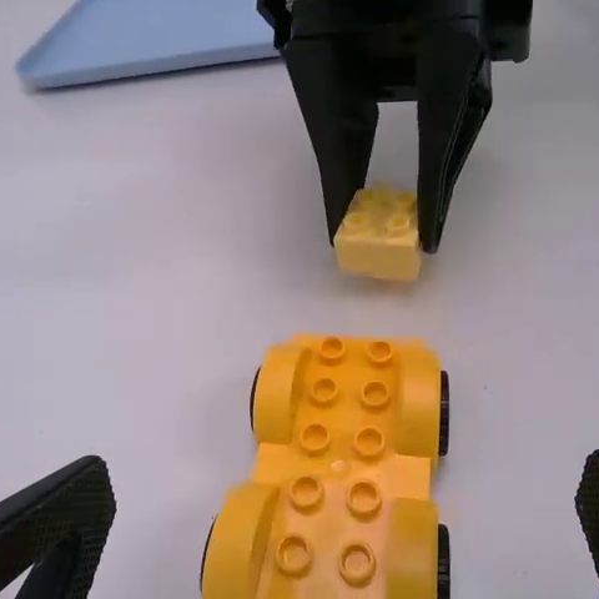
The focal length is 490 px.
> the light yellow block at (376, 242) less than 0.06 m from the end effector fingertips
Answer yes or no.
No.
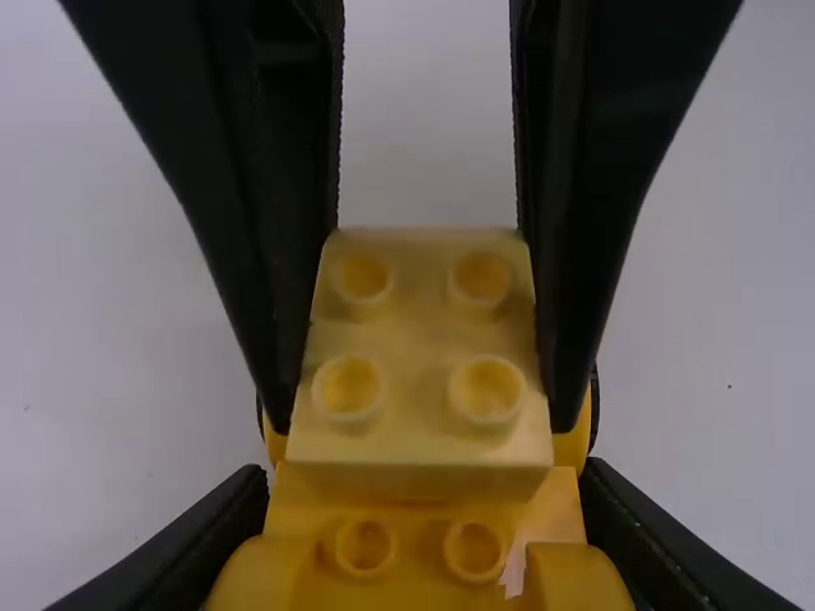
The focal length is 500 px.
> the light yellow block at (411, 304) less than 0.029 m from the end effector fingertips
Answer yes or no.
No.
